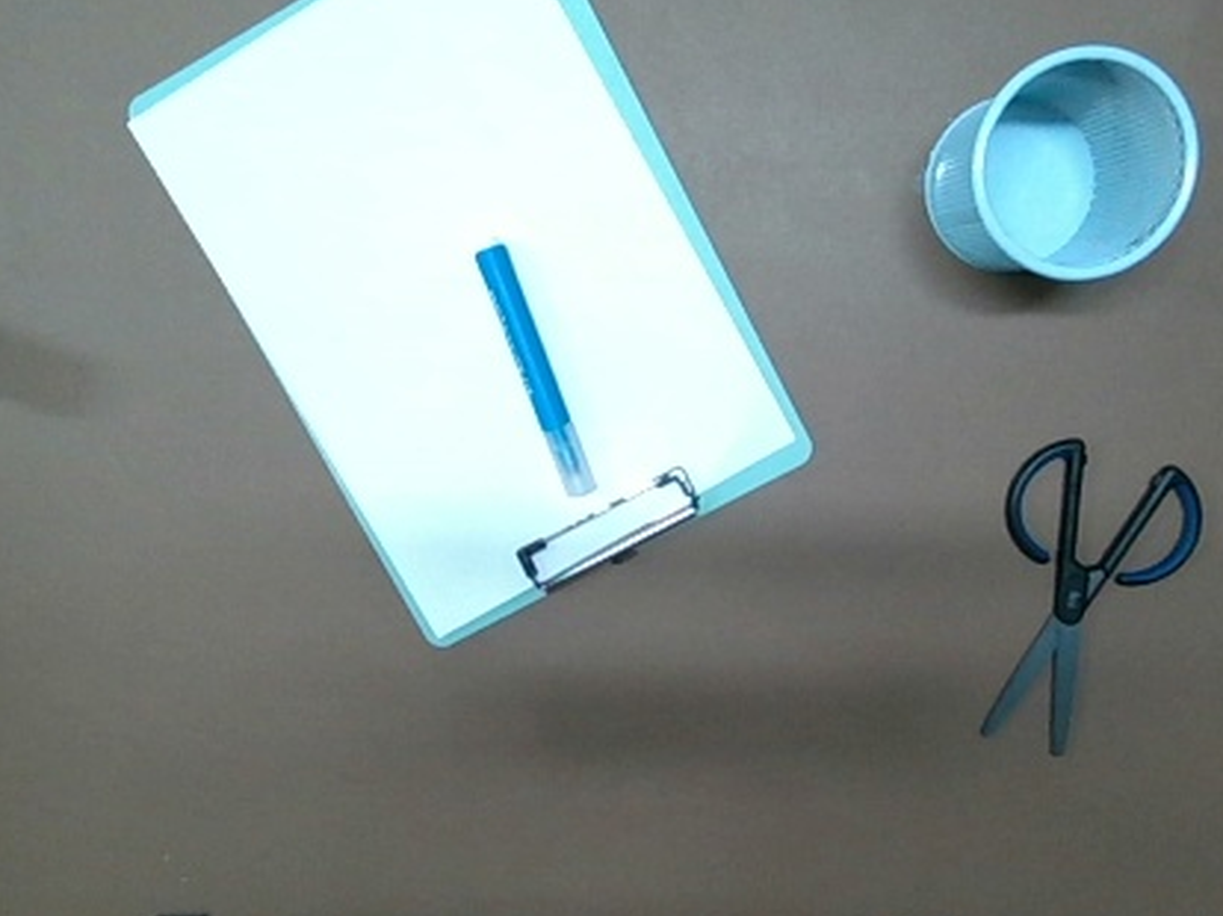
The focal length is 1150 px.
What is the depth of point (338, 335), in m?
0.571
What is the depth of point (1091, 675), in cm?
59.1
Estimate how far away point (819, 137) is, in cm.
54.7
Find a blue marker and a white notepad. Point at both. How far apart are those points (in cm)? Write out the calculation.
Blue marker: at (494, 264), depth ≈ 54.9 cm
White notepad: at (429, 110), depth ≈ 54.9 cm
Offset in the image plane ≈ 8.1 cm
Depth offset = 54.9 − 54.9 = 0.0 cm
Distance = √(offset in the image plane² + depth offset²) = √(8.1² + 0.0²) = 8.1 cm
